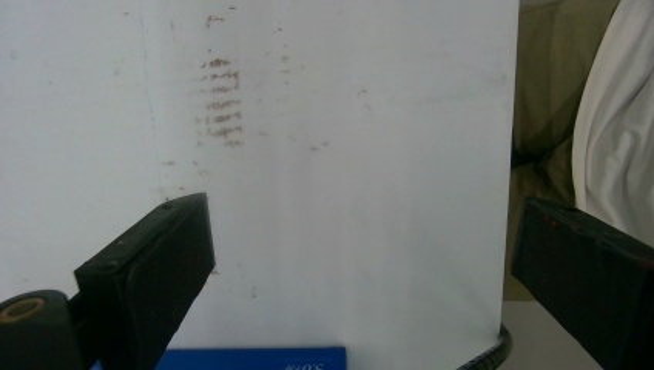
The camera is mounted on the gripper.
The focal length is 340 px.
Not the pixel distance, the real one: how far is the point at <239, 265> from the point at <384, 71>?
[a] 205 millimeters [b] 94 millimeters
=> a
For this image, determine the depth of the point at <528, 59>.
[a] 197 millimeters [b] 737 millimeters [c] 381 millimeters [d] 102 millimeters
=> c
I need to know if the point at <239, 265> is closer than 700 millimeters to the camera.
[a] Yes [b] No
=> a
